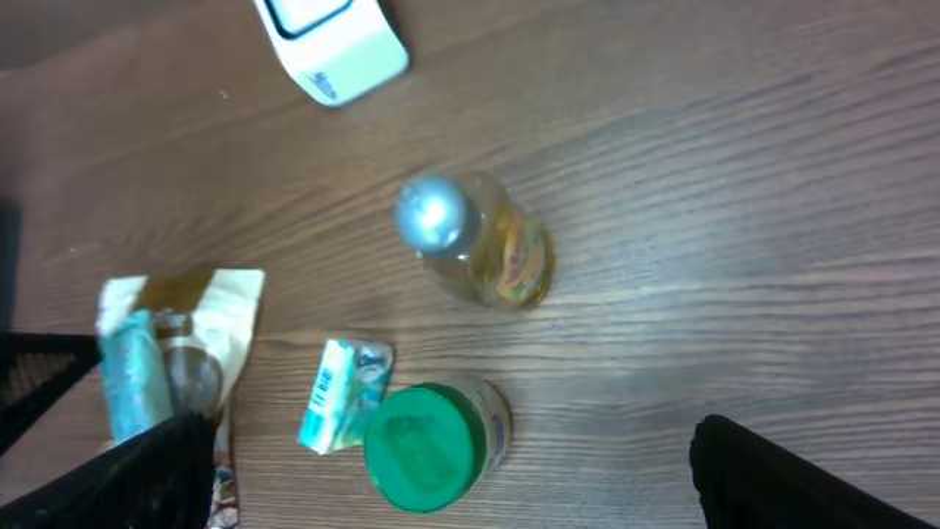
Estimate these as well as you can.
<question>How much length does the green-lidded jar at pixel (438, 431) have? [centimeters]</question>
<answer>9.4</answer>
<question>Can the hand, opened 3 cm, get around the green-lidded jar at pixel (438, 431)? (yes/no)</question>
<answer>no</answer>
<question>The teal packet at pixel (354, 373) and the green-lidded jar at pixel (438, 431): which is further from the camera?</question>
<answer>teal packet</answer>
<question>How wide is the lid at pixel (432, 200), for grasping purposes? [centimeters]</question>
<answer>2.7</answer>
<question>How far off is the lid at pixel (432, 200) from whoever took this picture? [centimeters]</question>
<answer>18.4</answer>
